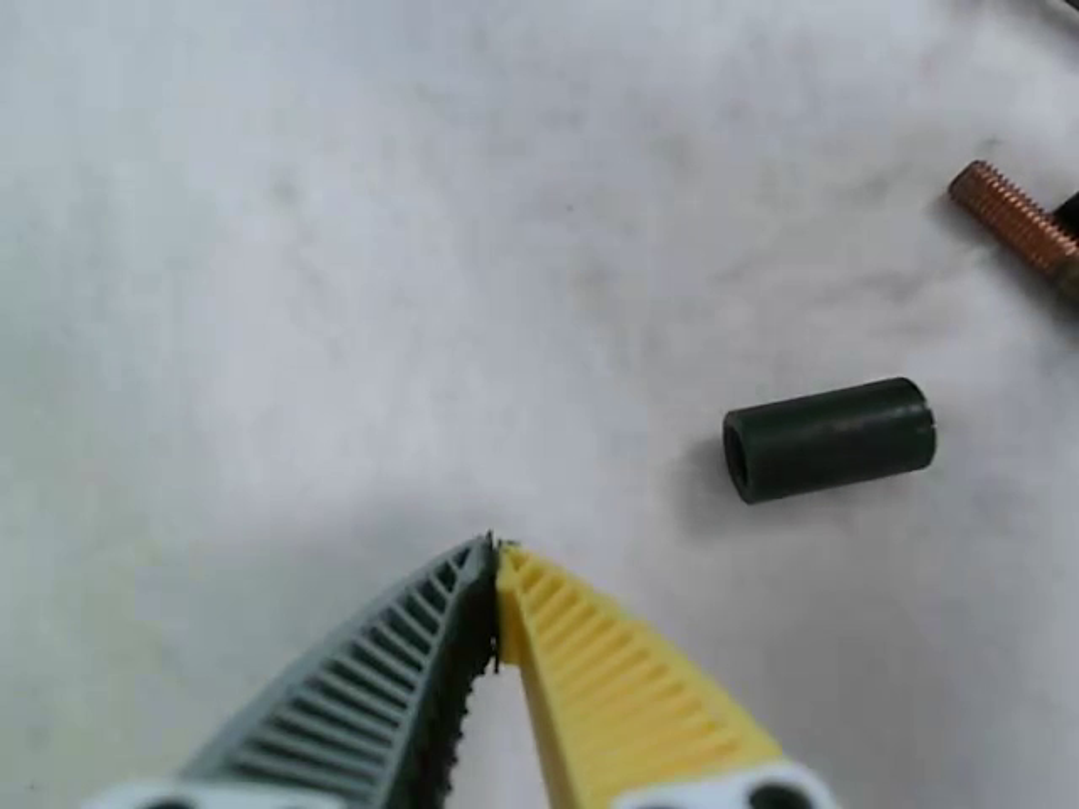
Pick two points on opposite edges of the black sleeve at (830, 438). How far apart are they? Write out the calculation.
Real span ~ 1.8 cm
Edges: (821, 392), (840, 487)
Span in pixels = sqrt((840 - 821)**2 + (487 - 392)**2) = 97 px
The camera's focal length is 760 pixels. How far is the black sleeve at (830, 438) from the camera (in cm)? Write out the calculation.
Distance = focal length * real span / span in pixels = 760 * 1.8 / 97 = 14.1 cm
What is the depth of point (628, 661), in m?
0.099
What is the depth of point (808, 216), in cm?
16.4
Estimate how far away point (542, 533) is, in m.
0.149
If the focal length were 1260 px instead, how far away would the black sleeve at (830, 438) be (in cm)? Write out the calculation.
Distance = focal length * real span / span in pixels = 1260 * 1.8 / 97 = 23.4 cm
